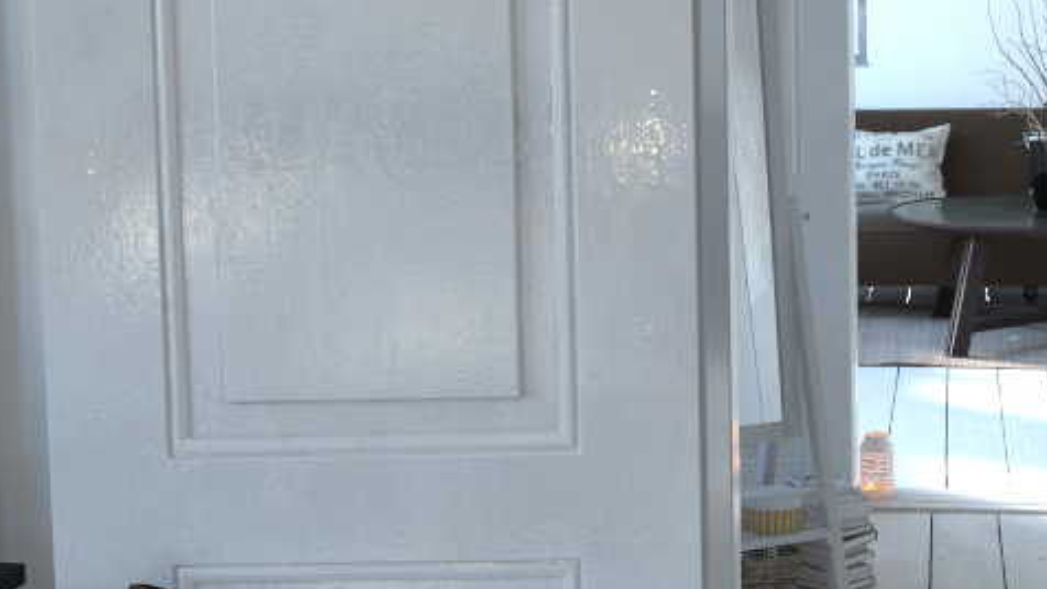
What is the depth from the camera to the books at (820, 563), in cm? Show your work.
Opposite edges: (802, 562), (875, 558)
Actual span across the line of sight ≈ 16.9 cm
Span in pixels = √((875 - 802)² + (562 - 558)²) = 73 px
Focal length ≈ 1950 px
Depth = focal length · actual span / span in pixels = 1950 · 16.9 / 73 = 451.4 cm
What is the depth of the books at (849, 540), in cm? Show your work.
Opposite edges: (804, 550), (877, 532)
Actual span across the line of sight ≈ 17.2 cm
Span in pixels = √((877 - 804)² + (550 - 532)²) = 75 px
Depth = focal length · actual span / span in pixels = 1950 · 17.2 / 75 = 447.2 cm
